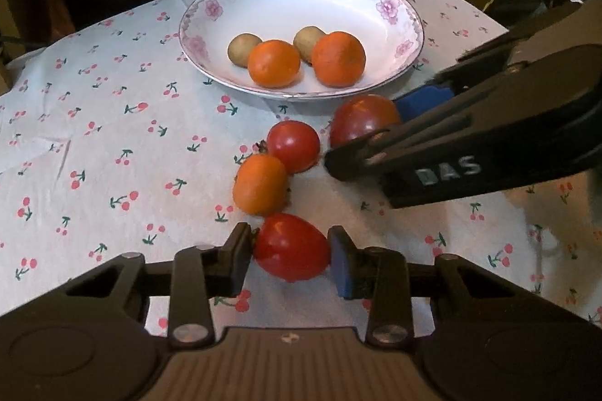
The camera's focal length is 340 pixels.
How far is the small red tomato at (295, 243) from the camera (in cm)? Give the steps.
True size ≈ 2.8 cm
Endpoints: (280, 278), (306, 221)
Size in pixels = √((306 - 280)² + (278 - 221)²) = 63 px
Depth = focal length · true size / size in pixels = 340 · 2.8 / 63 = 15.1 cm
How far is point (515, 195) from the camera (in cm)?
17.8
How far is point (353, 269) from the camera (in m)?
0.102
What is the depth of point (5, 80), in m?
0.236
